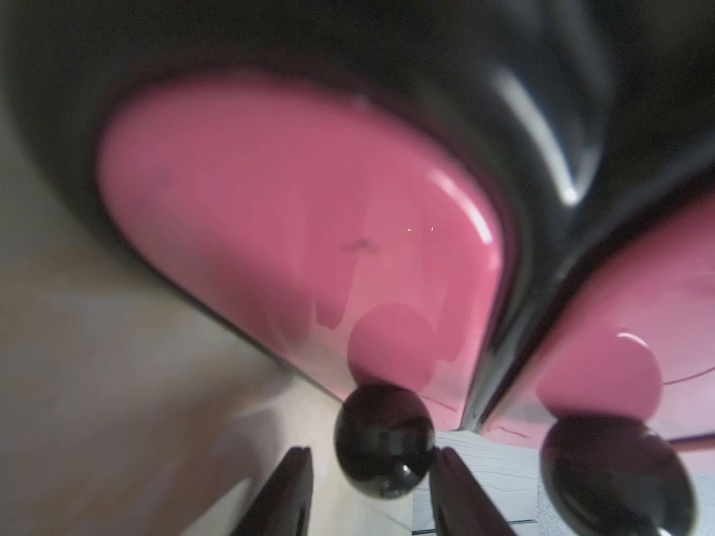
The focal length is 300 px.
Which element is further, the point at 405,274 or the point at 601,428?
the point at 601,428

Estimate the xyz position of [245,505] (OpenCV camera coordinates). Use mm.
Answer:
(-33, 65, 85)

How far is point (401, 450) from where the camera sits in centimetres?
7.8

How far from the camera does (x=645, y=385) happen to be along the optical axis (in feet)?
0.223

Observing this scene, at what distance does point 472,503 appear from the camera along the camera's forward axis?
64mm

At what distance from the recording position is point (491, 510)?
6.2cm

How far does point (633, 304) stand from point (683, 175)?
0.020 meters

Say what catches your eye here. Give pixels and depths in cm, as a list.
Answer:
- round black knob (384,446): 7.8 cm

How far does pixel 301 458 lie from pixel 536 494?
0.591 meters

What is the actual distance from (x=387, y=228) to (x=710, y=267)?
46 mm

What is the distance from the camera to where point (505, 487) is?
1.615 ft

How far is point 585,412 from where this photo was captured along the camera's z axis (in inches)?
3.21

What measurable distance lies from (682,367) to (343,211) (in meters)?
0.076

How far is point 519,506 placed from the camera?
1.588 ft

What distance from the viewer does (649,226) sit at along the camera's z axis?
43 millimetres

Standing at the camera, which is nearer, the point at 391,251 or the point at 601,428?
the point at 391,251

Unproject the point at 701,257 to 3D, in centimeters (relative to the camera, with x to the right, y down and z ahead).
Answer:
(4.8, -0.1, 4.1)

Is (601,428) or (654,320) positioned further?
(601,428)
